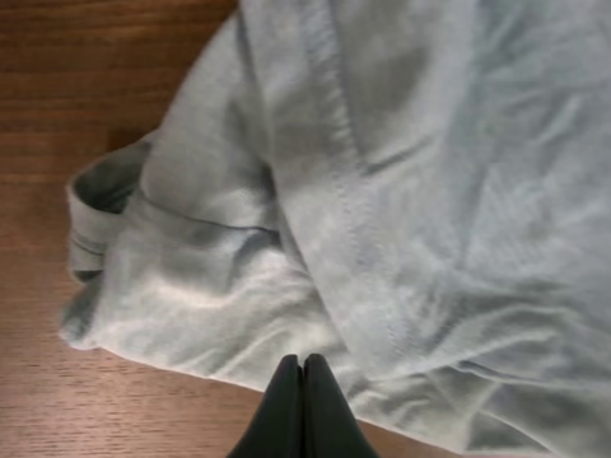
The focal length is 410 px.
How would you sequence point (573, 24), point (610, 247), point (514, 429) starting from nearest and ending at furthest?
point (573, 24) < point (610, 247) < point (514, 429)

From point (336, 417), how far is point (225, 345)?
9.2 centimetres

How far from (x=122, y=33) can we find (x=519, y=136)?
0.125m

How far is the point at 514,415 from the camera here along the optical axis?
0.160 meters

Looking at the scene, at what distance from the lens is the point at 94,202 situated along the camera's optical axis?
0.134m

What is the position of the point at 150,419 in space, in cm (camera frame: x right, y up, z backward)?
(-6.6, -8.1, -17.5)

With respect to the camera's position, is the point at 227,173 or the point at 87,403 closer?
the point at 227,173

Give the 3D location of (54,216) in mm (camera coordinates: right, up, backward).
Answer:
(-88, 4, -145)

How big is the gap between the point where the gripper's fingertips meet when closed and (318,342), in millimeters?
56

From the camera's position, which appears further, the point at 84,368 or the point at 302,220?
the point at 84,368

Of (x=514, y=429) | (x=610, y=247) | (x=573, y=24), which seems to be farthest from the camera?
(x=514, y=429)

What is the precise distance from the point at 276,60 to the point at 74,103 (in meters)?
0.067

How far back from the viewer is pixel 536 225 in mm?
135

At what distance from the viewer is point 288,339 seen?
15.0 cm

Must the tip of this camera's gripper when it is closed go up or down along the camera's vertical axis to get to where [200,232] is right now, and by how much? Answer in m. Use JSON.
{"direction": "up", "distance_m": 0.033}

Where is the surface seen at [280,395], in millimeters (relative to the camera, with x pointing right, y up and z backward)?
(-4, -29, -73)

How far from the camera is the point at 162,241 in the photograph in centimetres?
13.2

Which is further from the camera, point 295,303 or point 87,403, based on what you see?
point 87,403

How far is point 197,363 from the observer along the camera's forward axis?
15.1 centimetres

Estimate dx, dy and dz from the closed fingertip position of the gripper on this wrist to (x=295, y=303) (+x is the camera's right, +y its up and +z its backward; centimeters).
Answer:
(-0.3, 0.8, -5.0)

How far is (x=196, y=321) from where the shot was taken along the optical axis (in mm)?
143

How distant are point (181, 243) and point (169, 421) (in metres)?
0.090

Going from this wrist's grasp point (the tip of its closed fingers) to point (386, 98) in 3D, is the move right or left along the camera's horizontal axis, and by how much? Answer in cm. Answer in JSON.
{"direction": "right", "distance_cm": 2.4}

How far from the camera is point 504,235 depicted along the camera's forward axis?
13.6cm

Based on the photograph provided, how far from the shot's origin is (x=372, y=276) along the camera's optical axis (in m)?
0.137

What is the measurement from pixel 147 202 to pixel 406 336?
9.8 centimetres

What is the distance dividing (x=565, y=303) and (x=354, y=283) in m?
0.077
